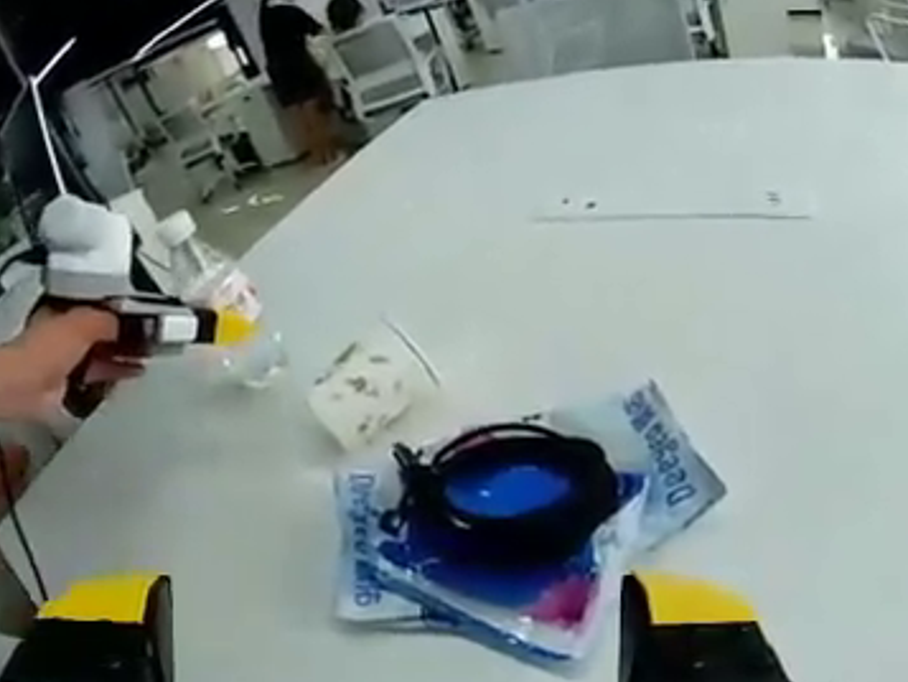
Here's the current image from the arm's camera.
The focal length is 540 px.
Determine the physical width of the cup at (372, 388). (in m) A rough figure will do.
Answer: 0.08 m
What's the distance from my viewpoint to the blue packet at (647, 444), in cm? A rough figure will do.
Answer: 28 cm
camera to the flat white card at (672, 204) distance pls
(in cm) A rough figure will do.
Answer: 47 cm
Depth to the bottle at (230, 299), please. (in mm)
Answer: 450 mm
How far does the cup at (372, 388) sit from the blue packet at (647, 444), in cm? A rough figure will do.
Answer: 18 cm
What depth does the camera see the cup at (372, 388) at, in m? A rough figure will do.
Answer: 0.36 m
